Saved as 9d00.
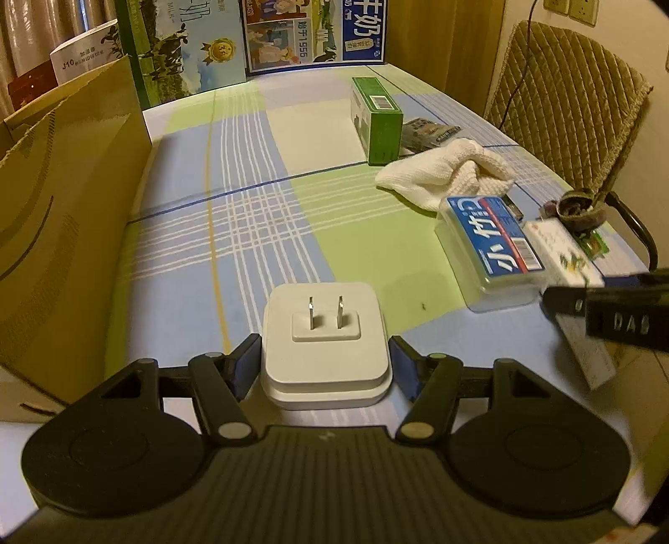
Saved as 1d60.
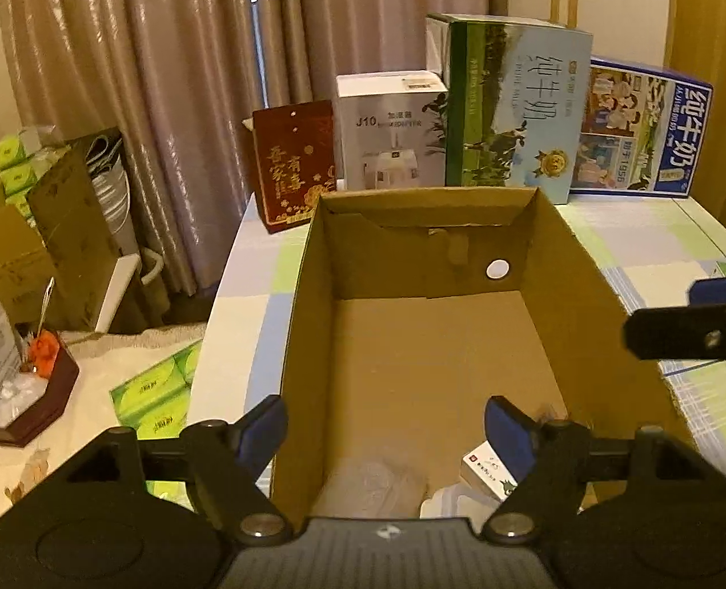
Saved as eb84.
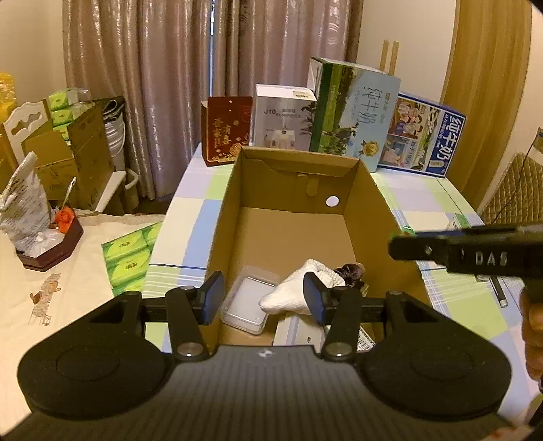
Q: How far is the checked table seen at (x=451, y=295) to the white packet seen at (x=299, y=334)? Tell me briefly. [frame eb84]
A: Roughly 31.5 centimetres in a straight line.
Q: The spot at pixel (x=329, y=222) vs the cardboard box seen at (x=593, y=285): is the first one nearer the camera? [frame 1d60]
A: no
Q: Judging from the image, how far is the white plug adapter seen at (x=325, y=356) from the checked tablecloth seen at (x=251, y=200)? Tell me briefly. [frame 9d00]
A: Just about 17.1 centimetres.
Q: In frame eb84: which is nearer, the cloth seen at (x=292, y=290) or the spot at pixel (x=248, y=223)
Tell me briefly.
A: The cloth seen at (x=292, y=290).
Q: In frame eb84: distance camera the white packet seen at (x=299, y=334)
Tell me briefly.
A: About 24.6 centimetres.
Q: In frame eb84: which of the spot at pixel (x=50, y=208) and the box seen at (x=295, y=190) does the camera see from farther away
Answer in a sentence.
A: That's the spot at pixel (x=50, y=208).
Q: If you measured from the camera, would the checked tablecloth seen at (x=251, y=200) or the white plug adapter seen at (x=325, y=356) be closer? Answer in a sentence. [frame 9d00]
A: That would be the white plug adapter.
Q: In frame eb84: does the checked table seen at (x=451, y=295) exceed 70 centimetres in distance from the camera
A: no
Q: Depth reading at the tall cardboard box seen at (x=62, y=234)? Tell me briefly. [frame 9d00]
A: Maybe 13.4 centimetres.
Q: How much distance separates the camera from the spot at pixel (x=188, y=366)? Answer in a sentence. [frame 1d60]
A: The spot at pixel (x=188, y=366) sits about 63.7 centimetres away.
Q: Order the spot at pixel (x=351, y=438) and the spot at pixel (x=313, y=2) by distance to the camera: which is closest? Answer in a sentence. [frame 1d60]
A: That's the spot at pixel (x=351, y=438).
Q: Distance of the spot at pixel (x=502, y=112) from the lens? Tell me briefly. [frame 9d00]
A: Somewhere near 70.8 centimetres.
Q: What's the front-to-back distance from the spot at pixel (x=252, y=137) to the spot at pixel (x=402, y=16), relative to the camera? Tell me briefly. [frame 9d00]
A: 22.0 centimetres, approximately.
